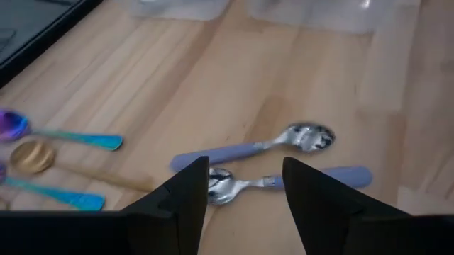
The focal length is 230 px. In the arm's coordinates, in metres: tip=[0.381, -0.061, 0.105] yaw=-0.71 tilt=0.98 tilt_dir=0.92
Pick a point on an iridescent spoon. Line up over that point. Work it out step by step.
Iridescent spoon: pixel (86, 201)
Going straight down, the gripper lands at: (252, 223)
Gap right in the picture ≈ -0.156 m
Gap up in the picture ≈ 0.024 m
Picture right, in the arm's axes = (cos(yaw), sin(yaw)) = (cos(-0.71), sin(-0.71)) = (0.758, -0.652)
Picture up, in the arm's axes = (-sin(yaw), cos(yaw)) = (0.652, 0.758)
Move = gap right · picture right + gap up · picture up = -0.156 · (0.758, -0.652) + 0.024 · (0.652, 0.758) = (-0.103, 0.120) m
New position = tip + move = (0.381, -0.061) + (-0.103, 0.120) = (0.278, 0.059) m
Length of the move = √((-0.103)² + 0.120²) = 0.158 m
Lined up before moving (within 0.02 m)? 0.158 ≥ 0.02, so no
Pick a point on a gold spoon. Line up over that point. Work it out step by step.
Gold spoon: pixel (32, 158)
Going straight down, the gripper lands at: (252, 223)
Gap right in the picture ≈ -0.231 m
Gap up in the picture ≈ 0.069 m
Picture right, in the arm's axes = (cos(yaw), sin(yaw)) = (cos(-0.71), sin(-0.71)) = (0.758, -0.652)
Picture up, in the arm's axes = (-sin(yaw), cos(yaw)) = (0.652, 0.758)
Move = gap right · picture right + gap up · picture up = -0.231 · (0.758, -0.652) + 0.069 · (0.652, 0.758) = (-0.130, 0.203) m
New position = tip + move = (0.381, -0.061) + (-0.130, 0.203) = (0.251, 0.142) m
Length of the move = √((-0.130)² + 0.203²) = 0.241 m
Lined up before moving (within 0.02 m)? 0.241 ≥ 0.02, so no
